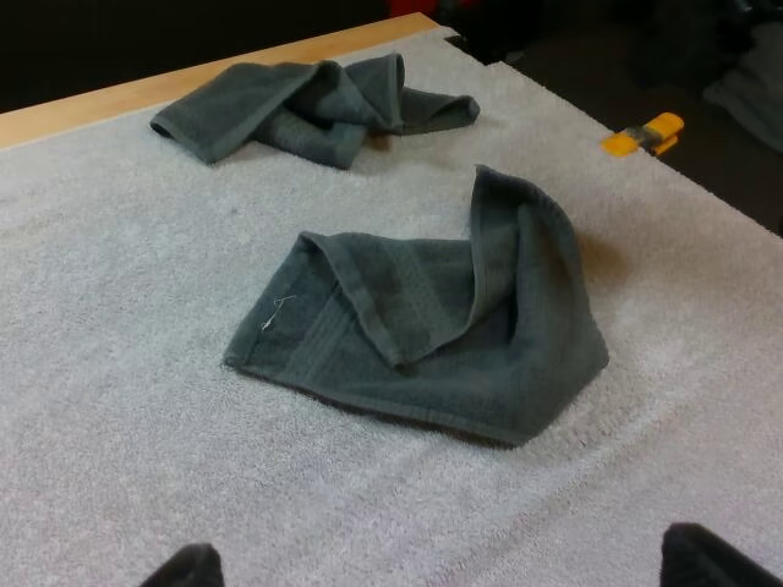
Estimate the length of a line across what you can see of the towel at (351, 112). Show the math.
Physical size ≈ 28.5 cm
Edges: (151, 125), (477, 104)
Apparent size = √((477 − 151)² + (125 − 104)²) = 327 px
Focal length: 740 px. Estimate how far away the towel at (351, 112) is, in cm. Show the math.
Depth = focal length × physical size / apparent size = 740 × 28.5 / 327 = 64.5 cm
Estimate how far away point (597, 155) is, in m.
0.70
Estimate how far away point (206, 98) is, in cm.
62.3
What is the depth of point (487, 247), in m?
0.56
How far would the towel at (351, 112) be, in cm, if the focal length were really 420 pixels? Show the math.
Depth = focal length × physical size / apparent size = 420 × 28.5 / 327 = 36.6 cm
